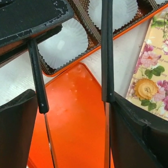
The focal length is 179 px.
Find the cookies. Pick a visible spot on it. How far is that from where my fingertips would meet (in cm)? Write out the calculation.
Where the fingertips would meet: at (70, 92), depth ≈ 14.9 cm
Cookies: at (145, 88), depth ≈ 33.4 cm
Ahead = object depth - fingertip depth = 33.4 - 14.9 = 18.5 cm
Right of the fingertips ≈ 13.9 cm
Down from the fingertips ≈ 1.6 cm
Total distance = sqrt(ahead^2 + right^2 + down^2) = sqrt(18.5^2 + 13.9^2 + 1.6^2) = 23.2 cm
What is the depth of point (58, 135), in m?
0.349
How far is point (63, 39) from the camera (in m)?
0.334
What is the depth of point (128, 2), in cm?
31.9
